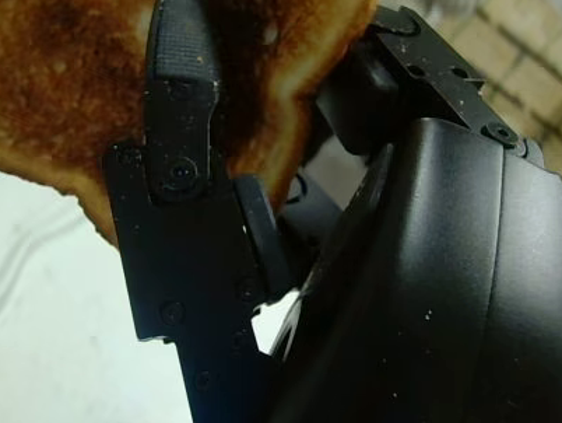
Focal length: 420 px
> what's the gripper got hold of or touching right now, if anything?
It's holding a browned slice of toasted bread.
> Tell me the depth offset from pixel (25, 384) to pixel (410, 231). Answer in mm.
-207 mm
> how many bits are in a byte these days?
8 bits
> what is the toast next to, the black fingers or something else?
the black fingers
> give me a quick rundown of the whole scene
A black robotic hand with jointed fingers is up close to the camera, with a slice of toast between its fingers. Behind it there's a bright white surface at the lower left and a blurry tan, tile-like pattern at the upper right.
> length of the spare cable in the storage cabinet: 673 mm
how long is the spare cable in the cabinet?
673 mm
